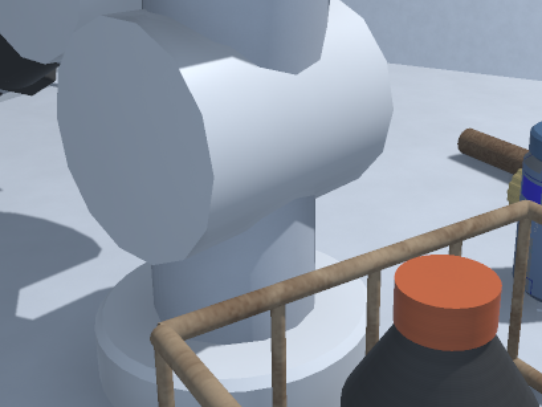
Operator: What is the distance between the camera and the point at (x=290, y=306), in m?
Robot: 0.367
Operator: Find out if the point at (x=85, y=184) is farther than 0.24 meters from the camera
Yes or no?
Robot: yes
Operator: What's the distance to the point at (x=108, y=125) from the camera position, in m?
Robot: 0.327
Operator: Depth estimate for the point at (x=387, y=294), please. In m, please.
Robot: 0.464
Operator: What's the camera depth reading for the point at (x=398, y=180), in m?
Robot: 0.630
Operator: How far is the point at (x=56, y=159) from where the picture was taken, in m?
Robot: 0.694
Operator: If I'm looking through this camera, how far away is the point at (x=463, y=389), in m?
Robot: 0.203
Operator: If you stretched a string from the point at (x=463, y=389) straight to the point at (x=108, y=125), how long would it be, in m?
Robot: 0.193
